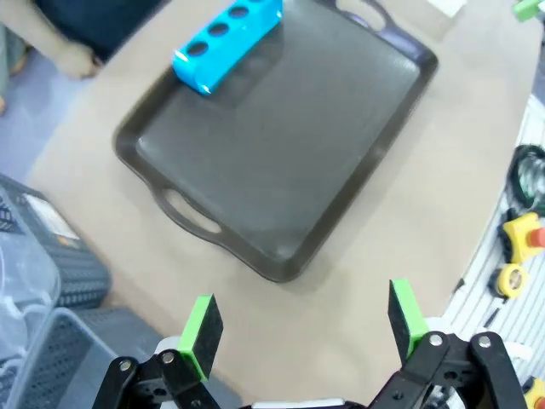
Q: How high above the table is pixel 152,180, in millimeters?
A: 23
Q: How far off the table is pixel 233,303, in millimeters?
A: 0
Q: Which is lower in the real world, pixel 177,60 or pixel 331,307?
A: pixel 331,307
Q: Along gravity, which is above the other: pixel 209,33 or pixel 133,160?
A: pixel 209,33
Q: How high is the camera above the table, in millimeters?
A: 365
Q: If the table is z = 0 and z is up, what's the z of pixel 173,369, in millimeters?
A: 269
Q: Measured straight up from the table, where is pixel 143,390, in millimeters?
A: 271
